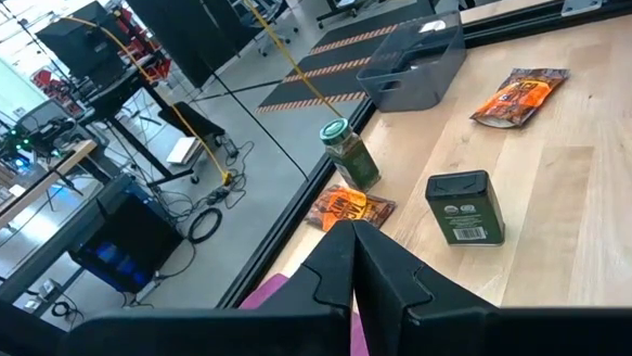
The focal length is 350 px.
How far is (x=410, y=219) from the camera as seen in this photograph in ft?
1.466

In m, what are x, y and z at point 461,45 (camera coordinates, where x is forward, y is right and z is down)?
(0.641, 0.266, -0.243)

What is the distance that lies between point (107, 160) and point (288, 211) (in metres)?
2.636

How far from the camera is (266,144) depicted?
297.2 centimetres

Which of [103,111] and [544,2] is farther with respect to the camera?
[103,111]

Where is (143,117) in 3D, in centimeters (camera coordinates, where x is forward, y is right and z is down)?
(351.9, -173.8, -60.7)

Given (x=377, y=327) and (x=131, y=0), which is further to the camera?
(x=131, y=0)

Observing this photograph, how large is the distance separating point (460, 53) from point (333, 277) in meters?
0.675

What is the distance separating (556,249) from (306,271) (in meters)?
0.351

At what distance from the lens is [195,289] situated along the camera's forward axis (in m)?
2.044

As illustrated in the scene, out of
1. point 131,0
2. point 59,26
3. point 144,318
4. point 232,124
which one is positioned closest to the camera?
point 144,318

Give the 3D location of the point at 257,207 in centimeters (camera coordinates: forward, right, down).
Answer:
(233.5, -38.9, 19.8)

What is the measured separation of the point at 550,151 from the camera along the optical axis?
16.33 inches

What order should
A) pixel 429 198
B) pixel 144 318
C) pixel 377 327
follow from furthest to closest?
1. pixel 429 198
2. pixel 377 327
3. pixel 144 318

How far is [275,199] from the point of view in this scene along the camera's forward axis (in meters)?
2.304

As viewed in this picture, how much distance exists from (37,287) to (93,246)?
894mm

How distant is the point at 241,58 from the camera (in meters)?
5.814

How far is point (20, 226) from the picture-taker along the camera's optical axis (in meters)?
3.219

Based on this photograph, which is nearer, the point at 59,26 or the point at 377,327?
the point at 377,327

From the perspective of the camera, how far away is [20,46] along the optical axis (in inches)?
141.01

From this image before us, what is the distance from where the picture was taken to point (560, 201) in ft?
1.192

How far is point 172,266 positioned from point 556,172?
2373 mm

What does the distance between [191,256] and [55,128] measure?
4.441 ft
